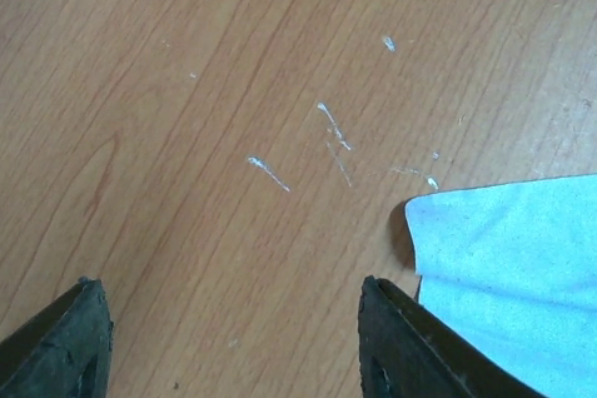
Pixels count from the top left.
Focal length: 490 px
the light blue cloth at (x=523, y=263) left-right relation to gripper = Right
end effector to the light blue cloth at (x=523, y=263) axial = 63mm
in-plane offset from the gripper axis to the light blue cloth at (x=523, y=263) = Right 101mm, down 39mm
